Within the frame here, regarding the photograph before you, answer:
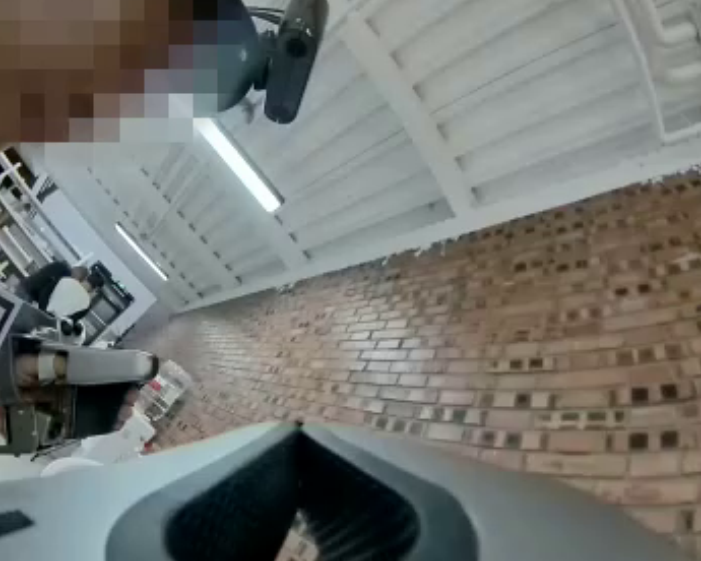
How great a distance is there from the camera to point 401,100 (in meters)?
1.567

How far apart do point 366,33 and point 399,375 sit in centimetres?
170.2

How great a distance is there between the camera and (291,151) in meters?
2.205

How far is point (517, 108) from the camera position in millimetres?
1431

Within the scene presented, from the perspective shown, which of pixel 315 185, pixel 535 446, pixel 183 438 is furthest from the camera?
pixel 315 185

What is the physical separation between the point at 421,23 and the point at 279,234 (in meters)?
2.082

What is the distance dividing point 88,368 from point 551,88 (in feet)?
6.361

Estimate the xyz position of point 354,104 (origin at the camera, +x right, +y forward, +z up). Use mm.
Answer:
(54, 1765, 1092)

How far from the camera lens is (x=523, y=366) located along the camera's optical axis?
881 mm

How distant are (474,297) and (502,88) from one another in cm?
109.7

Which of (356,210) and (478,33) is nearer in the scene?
(478,33)

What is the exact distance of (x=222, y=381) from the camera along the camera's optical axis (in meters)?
1.937

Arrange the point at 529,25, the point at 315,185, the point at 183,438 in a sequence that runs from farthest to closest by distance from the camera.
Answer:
1. the point at 315,185
2. the point at 183,438
3. the point at 529,25

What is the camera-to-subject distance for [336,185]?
2274 millimetres

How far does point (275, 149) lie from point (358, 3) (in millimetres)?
1230

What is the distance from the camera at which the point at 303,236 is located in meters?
2.824

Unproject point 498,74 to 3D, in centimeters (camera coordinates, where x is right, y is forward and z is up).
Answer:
(78.9, 134.8, 102.5)

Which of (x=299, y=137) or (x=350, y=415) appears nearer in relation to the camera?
(x=350, y=415)

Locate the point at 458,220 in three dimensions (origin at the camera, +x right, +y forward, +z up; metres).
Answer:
(0.630, 1.762, 0.342)

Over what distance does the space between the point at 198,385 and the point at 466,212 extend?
7.348 ft

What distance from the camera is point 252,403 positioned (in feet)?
5.026

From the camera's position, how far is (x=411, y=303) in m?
1.448

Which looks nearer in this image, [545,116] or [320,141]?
[545,116]
